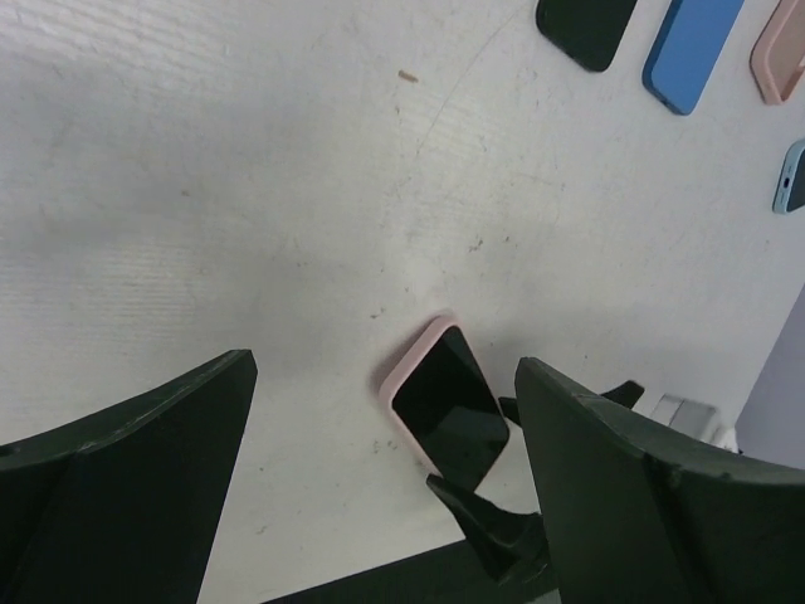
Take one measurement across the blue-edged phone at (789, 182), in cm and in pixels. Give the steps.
Real size ≈ 6.5 cm
Opposite edges: (789, 150), (789, 212)
Size in pixels = 212 - 150 = 62 px
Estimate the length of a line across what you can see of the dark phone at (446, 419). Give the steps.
Real size ≈ 6.4 cm
Opposite edges: (418, 441), (488, 388)
Size in pixels = √((488 - 418)² + (441 - 388)²) = 88 px
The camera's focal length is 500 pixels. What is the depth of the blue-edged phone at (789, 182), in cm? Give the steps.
Depth = focal length × real size / size in pixels = 500 × 6.5 / 62 = 52.4 cm
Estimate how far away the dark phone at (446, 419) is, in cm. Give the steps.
Depth = focal length × real size / size in pixels = 500 × 6.4 / 88 = 36.4 cm
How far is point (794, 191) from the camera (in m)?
0.520
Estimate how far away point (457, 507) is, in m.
0.324
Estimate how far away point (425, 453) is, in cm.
34.6
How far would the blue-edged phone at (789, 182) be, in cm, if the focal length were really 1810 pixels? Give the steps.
Depth = focal length × real size / size in pixels = 1810 × 6.5 / 62 = 189.8 cm
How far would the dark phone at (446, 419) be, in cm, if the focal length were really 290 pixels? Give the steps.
Depth = focal length × real size / size in pixels = 290 × 6.4 / 88 = 21.1 cm
